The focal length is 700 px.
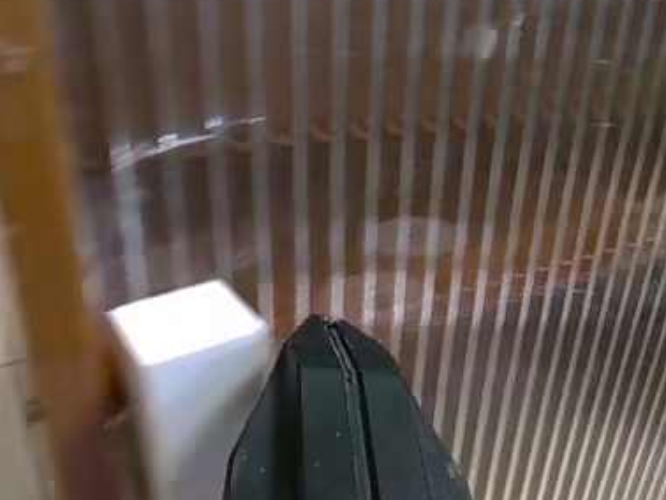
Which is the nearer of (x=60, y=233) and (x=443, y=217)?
(x=60, y=233)

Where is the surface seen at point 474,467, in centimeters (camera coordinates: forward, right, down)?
(14.4, 2.9, 4.5)

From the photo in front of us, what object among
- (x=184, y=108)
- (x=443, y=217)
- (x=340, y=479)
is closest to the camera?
(x=340, y=479)

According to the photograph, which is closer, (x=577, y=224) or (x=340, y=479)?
(x=340, y=479)

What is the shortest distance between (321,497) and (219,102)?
0.053 metres

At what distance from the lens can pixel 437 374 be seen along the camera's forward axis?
0.130 metres

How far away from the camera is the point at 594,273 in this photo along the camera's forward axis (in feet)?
0.480

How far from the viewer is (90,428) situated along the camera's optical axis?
0.096 metres

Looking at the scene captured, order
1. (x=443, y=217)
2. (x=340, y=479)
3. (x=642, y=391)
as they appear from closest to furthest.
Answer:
(x=340, y=479)
(x=443, y=217)
(x=642, y=391)

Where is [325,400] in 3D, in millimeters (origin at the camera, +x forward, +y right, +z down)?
(80, -1, 18)

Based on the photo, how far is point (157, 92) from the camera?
89 millimetres

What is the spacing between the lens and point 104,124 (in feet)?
0.289

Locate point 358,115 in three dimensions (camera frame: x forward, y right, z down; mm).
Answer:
(103, 4, -20)

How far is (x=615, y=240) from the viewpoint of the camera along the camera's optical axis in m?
0.146

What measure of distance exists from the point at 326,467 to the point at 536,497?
112mm

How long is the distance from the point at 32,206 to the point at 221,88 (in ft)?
0.095

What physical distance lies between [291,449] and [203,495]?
0.031 meters

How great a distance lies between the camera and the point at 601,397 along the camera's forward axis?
163 millimetres

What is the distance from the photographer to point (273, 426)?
0.257 feet

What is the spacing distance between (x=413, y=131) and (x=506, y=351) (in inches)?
2.05

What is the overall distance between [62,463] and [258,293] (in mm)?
39

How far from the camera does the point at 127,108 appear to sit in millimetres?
89
